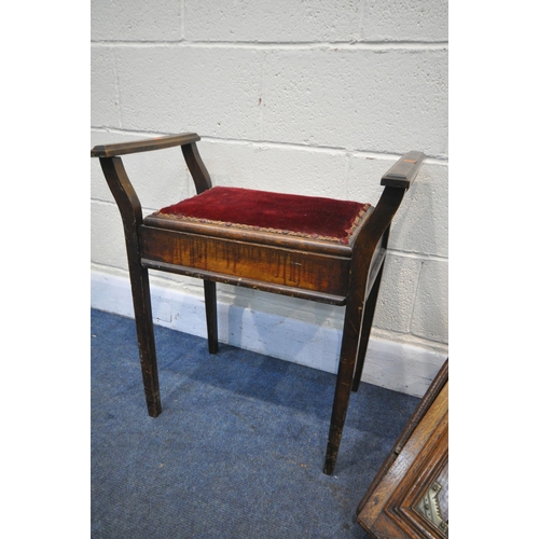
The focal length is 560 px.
Looking at this photo, what's the depth of the spot at (268, 69), in metres? -> 1.47 meters
Range to the stool's front leg at (136, 276), in metres? -> 1.30 meters
Judging from the image, how far is the stool's front leg at (136, 276) from the wooden arm rest at (143, 144), in metres? -> 0.30 meters
The spot at (355, 303) vs the spot at (169, 432): is the first one farther from the camera? Write 1 for yes and 0 for no. -> 0
From the camera, how far is the wooden arm rest at (143, 144), in metres? -> 1.26 meters
Checking: how far is the spot at (225, 332) from my camera right now, in metres? -> 1.80 meters
I need the actual distance from the spot at (169, 432) to the spot at (225, 332), not the on-screen one. (Unit: metres) -> 0.45 meters
How far apart are the spot at (355, 303) and the spot at (268, 69) in real space, point to point, in metres? -> 0.70 meters
